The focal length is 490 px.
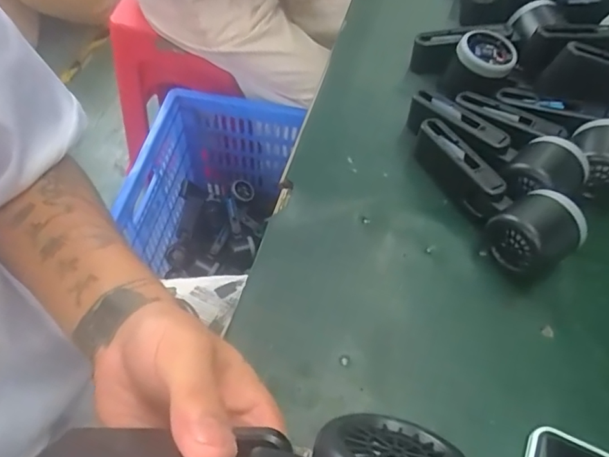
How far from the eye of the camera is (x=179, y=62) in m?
1.03

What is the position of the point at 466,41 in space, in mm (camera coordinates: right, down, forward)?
(161, -187, 501)

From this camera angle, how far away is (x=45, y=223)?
0.32m

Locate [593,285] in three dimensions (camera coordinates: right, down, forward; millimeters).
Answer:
(243, 48, 431)

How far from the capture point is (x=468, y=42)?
503 millimetres

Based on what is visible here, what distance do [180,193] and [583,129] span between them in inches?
32.92

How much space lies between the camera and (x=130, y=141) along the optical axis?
3.978 ft

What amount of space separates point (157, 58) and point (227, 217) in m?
0.39

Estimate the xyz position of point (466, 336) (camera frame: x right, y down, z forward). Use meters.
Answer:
(0.128, 0.085, 0.398)

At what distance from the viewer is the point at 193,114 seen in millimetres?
1048

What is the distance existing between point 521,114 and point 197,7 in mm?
647

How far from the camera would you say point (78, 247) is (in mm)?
310

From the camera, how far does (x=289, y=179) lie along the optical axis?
0.47 meters

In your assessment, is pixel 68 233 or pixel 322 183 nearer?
pixel 68 233

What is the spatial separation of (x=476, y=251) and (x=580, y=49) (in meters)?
0.22

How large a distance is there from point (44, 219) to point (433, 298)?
1.009ft

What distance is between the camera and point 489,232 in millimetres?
415

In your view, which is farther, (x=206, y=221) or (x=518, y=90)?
(x=206, y=221)

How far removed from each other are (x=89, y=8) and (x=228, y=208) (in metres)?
1.08

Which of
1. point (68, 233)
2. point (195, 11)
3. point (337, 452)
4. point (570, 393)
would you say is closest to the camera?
point (337, 452)

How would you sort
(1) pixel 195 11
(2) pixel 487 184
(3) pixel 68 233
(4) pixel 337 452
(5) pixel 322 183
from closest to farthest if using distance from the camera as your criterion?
(4) pixel 337 452
(3) pixel 68 233
(2) pixel 487 184
(5) pixel 322 183
(1) pixel 195 11

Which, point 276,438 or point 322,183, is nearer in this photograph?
point 276,438

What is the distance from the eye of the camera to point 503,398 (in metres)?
0.37
